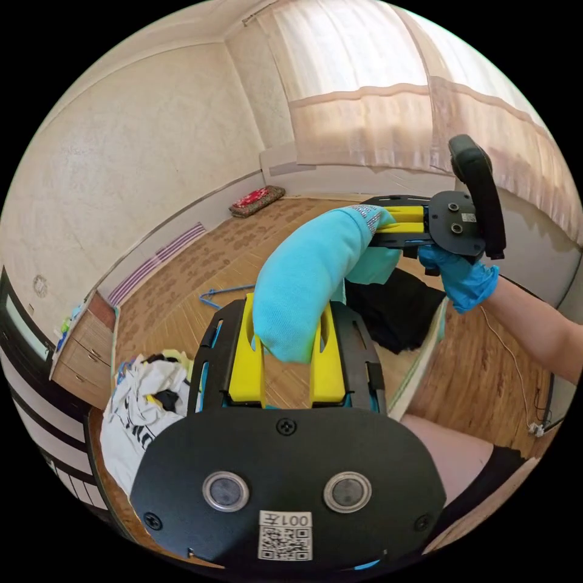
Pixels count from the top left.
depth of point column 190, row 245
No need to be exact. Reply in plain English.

The z-distance from the camera to point column 190, row 245 is 1.47 meters.

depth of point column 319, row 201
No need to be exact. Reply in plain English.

The z-distance from the camera to point column 319, row 201 is 1.27 meters.

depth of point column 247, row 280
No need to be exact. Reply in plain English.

The z-distance from the camera to point column 247, row 280 is 0.78 meters.

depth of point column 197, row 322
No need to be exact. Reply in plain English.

The z-distance from the camera to point column 197, row 322 is 0.67 meters.

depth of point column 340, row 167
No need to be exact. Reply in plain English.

The z-distance from the camera to point column 340, row 167 is 1.12 meters.

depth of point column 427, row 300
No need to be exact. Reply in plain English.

The z-distance from the camera to point column 427, row 300 is 0.40 meters.

